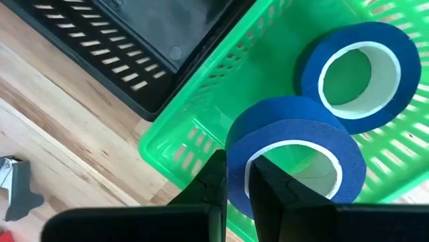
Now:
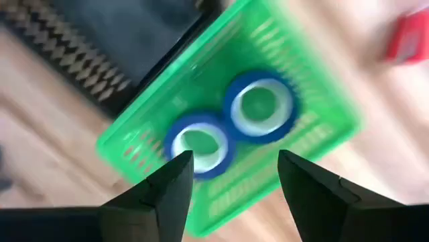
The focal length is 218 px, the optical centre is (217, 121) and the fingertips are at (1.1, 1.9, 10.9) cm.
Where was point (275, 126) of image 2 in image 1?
[376, 106]
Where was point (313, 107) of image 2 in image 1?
out of view
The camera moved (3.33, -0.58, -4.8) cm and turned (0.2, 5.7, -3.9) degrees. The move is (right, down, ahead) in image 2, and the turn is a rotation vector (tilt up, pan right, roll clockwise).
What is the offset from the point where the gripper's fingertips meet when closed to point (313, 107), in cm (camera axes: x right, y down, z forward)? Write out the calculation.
Match in image 1: out of view, so can't triangulate
Estimated depth ≈ 16.7 cm
Right of the camera = (x - centre x) · depth / focal length = (313 - 217) · 16.7 / 218 = 7.4 cm
Down from the camera = (y - centre y) · depth / focal length = (107 - 121) · 16.7 / 218 = -1.1 cm
Offset = (right, down, depth) - fingertips = (7.4, -1.1, 16.7) - (1.1, 1.9, 10.9) = (6.3, -3.0, 5.8) cm
Would closing now pinch that exact spot? no
